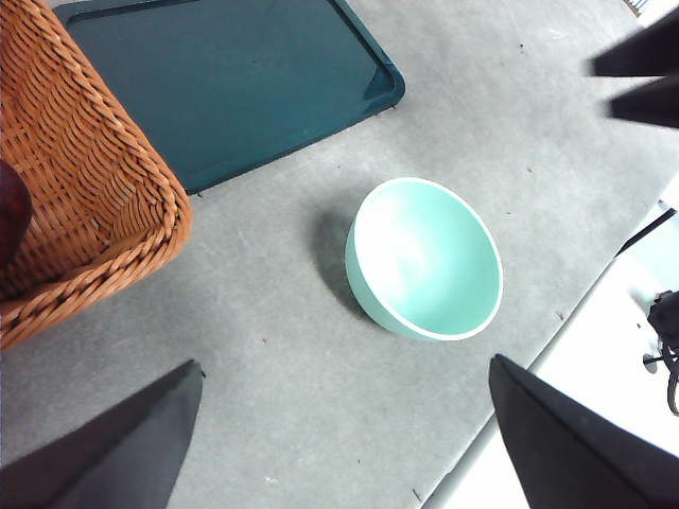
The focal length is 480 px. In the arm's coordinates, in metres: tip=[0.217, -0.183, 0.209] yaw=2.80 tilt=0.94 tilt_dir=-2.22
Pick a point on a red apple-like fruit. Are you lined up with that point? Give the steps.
Red apple-like fruit: pixel (15, 198)
Going straight down, the gripper lands at: (224, 463)
Gap right in the image: about -0.121 m
Gap up in the image: about 0.099 m
Image right, in the arm's axes = (cos(yaw), sin(yaw)) = (cos(2.80), sin(2.80)) = (-0.942, 0.335)
Image up, in the arm's axes = (-sin(yaw), cos(yaw)) = (-0.335, -0.942)
Move = gap right * image right + gap up * image up = -0.121 * (-0.942, 0.335) + 0.099 * (-0.335, -0.942) = (0.081, -0.134) m
New position = tip + move = (0.217, -0.183) + (0.081, -0.134) = (0.298, -0.317) m
Distance to move = sqrt(0.081^2 + (-0.134)^2) = 0.157 m
Lined up (within 0.02 m)? 0.157 >= 0.02, so no
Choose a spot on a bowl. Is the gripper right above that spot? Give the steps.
Bowl: pixel (422, 264)
Going straight down, the gripper lands at: (224, 463)
Gap right in the image: about 0.143 m
Gap up in the image: about 0.157 m
Image right, in the arm's axes = (cos(yaw), sin(yaw)) = (cos(2.80), sin(2.80)) = (-0.942, 0.335)
Image up, in the arm's axes = (-sin(yaw), cos(yaw)) = (-0.335, -0.942)
Move = gap right * image right + gap up * image up = 0.143 * (-0.942, 0.335) + 0.157 * (-0.335, -0.942) = (-0.187, -0.100) m
New position = tip + move = (0.217, -0.183) + (-0.187, -0.100) = (0.030, -0.283) m
Distance to move = sqrt((-0.187)^2 + (-0.100)^2) = 0.212 m
Lined up (within 0.02 m)? 0.212 >= 0.02, so no
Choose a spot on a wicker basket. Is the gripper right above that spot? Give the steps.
Wicker basket: pixel (111, 211)
Going straight down, the gripper lands at: (224, 463)
Gap right in the image: about -0.086 m
Gap up in the image: about 0.125 m
Image right, in the arm's axes = (cos(yaw), sin(yaw)) = (cos(2.80), sin(2.80)) = (-0.942, 0.335)
Image up, in the arm's axes = (-sin(yaw), cos(yaw)) = (-0.335, -0.942)
Move = gap right * image right + gap up * image up = -0.086 * (-0.942, 0.335) + 0.125 * (-0.335, -0.942) = (0.039, -0.147) m
New position = tip + move = (0.217, -0.183) + (0.039, -0.147) = (0.256, -0.330) m
Distance to move = sqrt(0.039^2 + (-0.147)^2) = 0.152 m
Lined up (within 0.02 m)? 0.152 >= 0.02, so no
